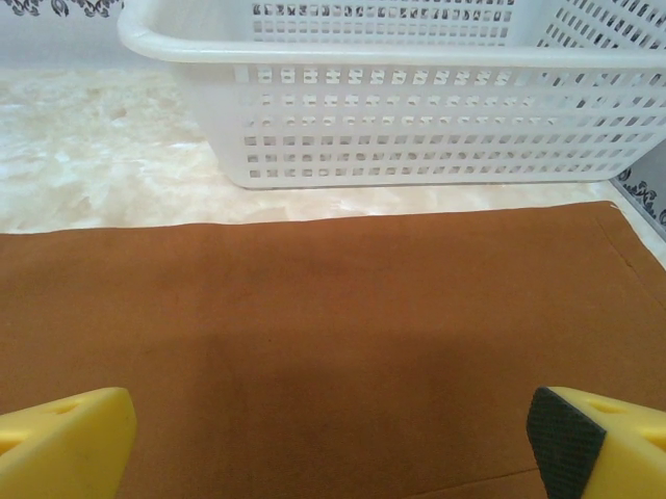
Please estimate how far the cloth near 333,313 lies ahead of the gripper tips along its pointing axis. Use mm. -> About 106 millimetres
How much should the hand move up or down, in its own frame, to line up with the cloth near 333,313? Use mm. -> 45 millimetres down
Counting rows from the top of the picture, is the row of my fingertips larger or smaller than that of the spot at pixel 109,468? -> Smaller
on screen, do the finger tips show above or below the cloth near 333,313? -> Below
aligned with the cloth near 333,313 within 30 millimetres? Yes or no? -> No
